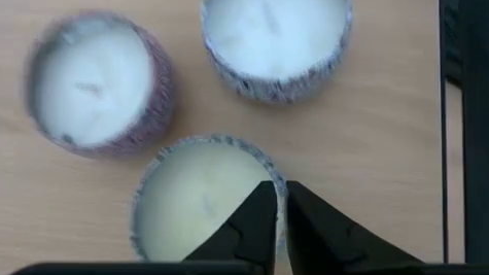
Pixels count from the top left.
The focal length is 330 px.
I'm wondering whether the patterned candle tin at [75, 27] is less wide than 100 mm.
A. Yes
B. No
A.
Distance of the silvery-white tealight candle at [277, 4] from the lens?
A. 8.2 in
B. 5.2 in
B.
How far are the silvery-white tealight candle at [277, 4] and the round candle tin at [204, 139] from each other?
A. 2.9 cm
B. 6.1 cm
B.
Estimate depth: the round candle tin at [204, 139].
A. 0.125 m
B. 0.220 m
A.
